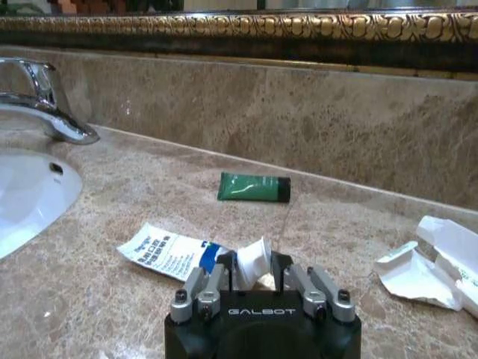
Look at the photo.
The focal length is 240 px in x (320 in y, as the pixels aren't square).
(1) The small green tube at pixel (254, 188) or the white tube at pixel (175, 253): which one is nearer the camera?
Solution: The white tube.
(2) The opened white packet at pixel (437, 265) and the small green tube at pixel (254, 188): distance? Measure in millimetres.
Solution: 209 millimetres.
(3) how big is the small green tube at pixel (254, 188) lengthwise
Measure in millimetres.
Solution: 99 millimetres.
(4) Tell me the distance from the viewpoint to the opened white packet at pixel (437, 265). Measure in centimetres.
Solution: 23.5 centimetres.
